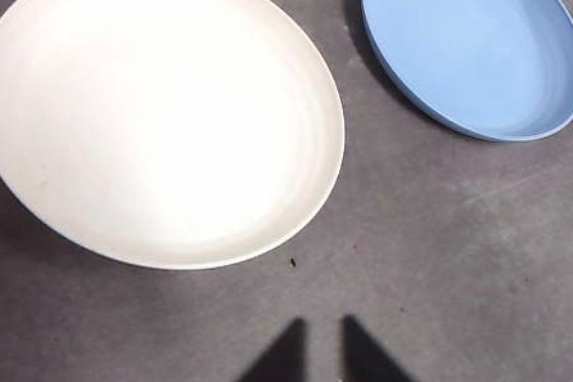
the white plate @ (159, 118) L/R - Left
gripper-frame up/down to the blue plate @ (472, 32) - 27 millimeters up
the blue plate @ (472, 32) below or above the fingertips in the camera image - Above
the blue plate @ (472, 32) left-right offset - 120 millimeters to the right
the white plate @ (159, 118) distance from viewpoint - 348 millimeters
